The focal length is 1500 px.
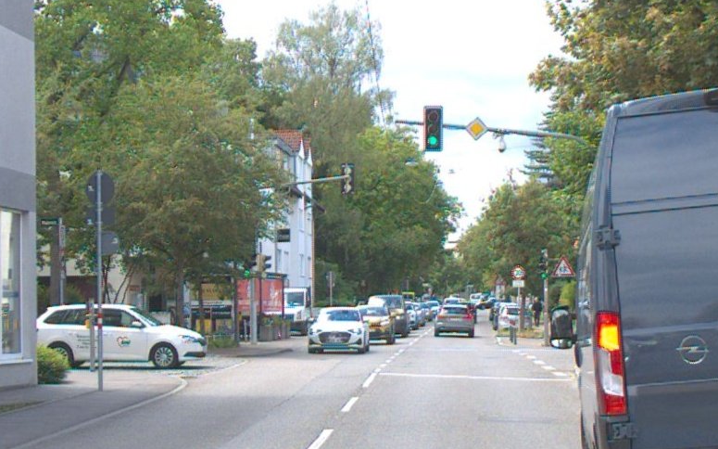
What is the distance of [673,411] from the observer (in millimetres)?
8832

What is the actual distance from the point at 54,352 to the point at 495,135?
1255 centimetres

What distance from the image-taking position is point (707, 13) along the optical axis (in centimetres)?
2088

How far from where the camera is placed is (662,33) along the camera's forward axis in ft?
65.2

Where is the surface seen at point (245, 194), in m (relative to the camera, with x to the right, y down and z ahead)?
(-3.41, -0.84, 44.65)

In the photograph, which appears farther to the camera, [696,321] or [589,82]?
[589,82]

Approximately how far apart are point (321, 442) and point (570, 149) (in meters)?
20.2

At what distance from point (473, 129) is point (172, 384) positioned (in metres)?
11.0

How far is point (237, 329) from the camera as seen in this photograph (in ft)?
186

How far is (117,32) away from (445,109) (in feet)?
73.1

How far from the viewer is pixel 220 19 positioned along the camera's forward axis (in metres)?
53.7

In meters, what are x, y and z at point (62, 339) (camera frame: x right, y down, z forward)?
(-6.92, 2.57, 34.78)

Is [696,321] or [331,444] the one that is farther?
[331,444]

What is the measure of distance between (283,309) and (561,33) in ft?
152

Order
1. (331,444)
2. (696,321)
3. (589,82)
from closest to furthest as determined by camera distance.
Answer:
(696,321), (331,444), (589,82)

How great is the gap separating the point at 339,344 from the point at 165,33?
51.6 ft

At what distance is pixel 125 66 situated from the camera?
5432 centimetres

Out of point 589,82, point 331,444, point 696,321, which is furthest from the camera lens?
point 589,82

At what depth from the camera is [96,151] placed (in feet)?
166

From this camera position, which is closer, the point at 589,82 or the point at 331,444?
the point at 331,444

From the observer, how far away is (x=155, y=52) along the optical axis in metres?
54.9

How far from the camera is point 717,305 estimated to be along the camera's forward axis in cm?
879

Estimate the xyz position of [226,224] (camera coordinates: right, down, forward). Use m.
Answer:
(-3.89, -0.01, 44.03)
